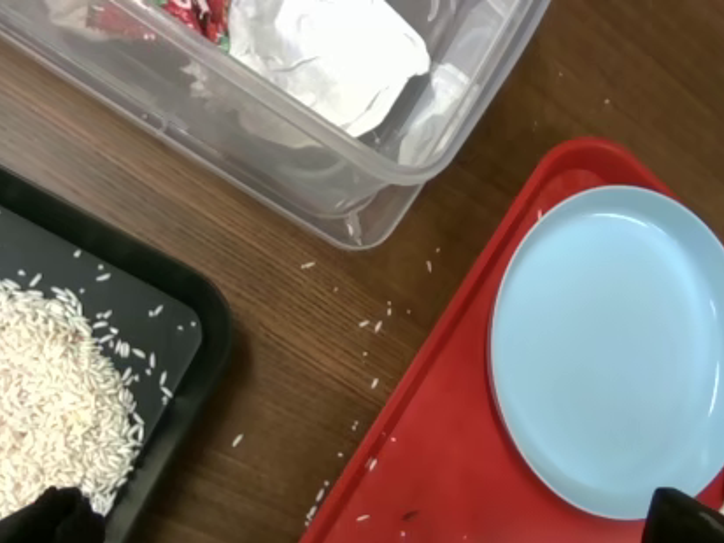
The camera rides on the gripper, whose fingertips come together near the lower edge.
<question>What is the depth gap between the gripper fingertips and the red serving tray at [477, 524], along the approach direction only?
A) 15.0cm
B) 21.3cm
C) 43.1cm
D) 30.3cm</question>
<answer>A)</answer>
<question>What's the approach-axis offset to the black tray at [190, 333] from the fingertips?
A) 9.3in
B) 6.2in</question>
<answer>B)</answer>
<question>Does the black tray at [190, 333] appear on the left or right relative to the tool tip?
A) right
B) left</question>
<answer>B)</answer>
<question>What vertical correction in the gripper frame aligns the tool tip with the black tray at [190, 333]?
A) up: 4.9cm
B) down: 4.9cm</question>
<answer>B)</answer>
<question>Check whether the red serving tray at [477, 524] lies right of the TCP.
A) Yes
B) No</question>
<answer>A)</answer>
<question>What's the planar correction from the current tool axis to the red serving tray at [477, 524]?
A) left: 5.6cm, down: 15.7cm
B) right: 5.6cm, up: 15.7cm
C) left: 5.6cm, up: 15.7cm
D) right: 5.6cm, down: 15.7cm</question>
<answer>D)</answer>
